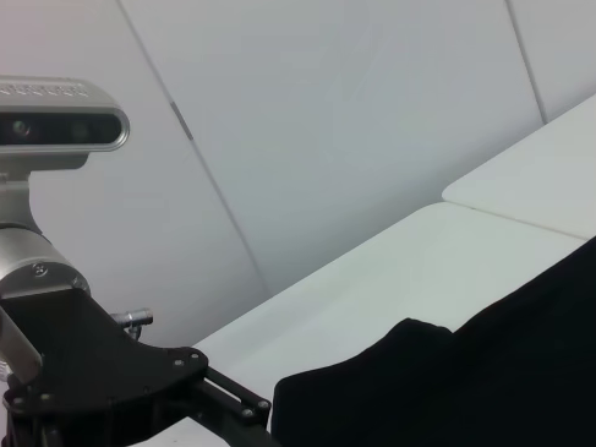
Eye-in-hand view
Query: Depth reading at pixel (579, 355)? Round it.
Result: Around 48 cm
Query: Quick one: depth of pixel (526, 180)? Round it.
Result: Around 76 cm
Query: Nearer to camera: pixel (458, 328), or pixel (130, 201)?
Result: Pixel (458, 328)
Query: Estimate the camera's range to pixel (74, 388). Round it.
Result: Around 32 cm
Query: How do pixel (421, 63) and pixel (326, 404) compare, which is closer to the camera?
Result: Pixel (326, 404)
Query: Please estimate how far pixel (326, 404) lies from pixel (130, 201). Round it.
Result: Around 32 cm
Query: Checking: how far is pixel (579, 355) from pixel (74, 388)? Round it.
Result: Around 32 cm
